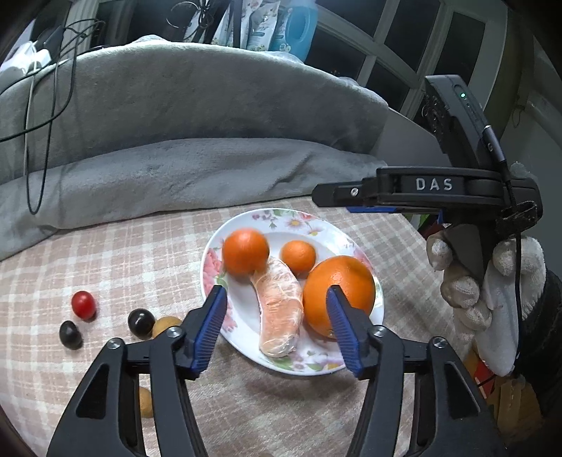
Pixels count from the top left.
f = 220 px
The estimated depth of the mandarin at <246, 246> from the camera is 6.9 inches.
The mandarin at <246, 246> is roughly 1.6 inches across.
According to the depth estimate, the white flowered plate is 6.0 inches from the camera.
